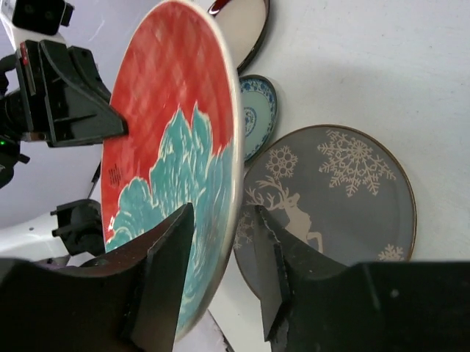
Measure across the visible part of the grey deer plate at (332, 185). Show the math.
True span ≈ 18.9 cm
Edge pixels: (270, 147), (414, 237)
Apparent span = √((414 − 270)² + (237 − 147)²) = 170 px
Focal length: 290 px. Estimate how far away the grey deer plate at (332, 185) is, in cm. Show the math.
Depth = focal length × true span ÷ apparent span = 290 × 18.9 ÷ 170 = 32.2 cm
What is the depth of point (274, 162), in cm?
36.7
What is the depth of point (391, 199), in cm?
26.3
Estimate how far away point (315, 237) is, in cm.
31.3
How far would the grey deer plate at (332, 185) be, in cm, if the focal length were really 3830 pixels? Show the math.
Depth = focal length × true span ÷ apparent span = 3830 × 18.9 ÷ 170 = 425.8 cm
